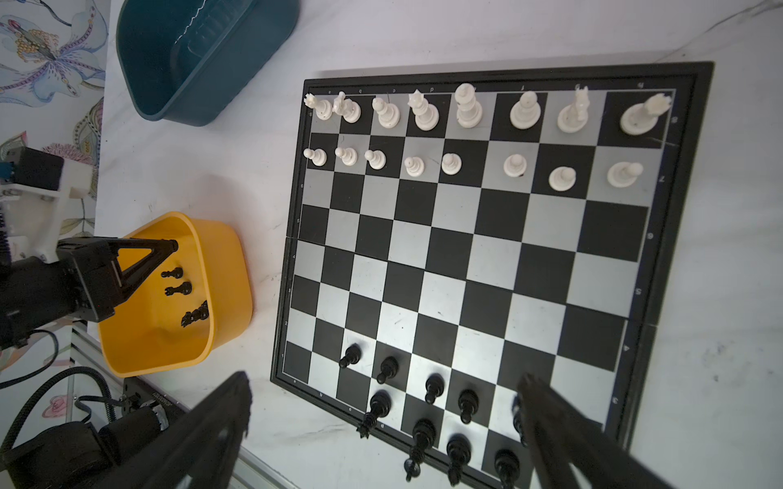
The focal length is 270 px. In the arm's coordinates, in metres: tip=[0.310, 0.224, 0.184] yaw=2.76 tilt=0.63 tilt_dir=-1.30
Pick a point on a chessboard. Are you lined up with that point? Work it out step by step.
Chessboard: at (487, 272)
Spot straight below the gripper: (451, 297)
Gap right in the picture ≈ 0.029 m
Gap up in the picture ≈ 0.021 m
Picture right, in the arm's axes = (cos(yaw), sin(yaw)) = (cos(2.76), sin(2.76)) = (-0.928, 0.372)
Picture up, in the arm's axes = (-sin(yaw), cos(yaw)) = (-0.372, -0.928)
Move = gap right · picture right + gap up · picture up = 0.029 · (-0.928, 0.372) + 0.021 · (-0.372, -0.928) = (-0.035, -0.009) m
Target = tip + move = (0.310, 0.224) + (-0.035, -0.009) = (0.275, 0.215) m
Length of the move = √((-0.035)² + (-0.009)²) = 0.036 m
Lined up (within 0.02 m)? 0.036 ≥ 0.02, so no
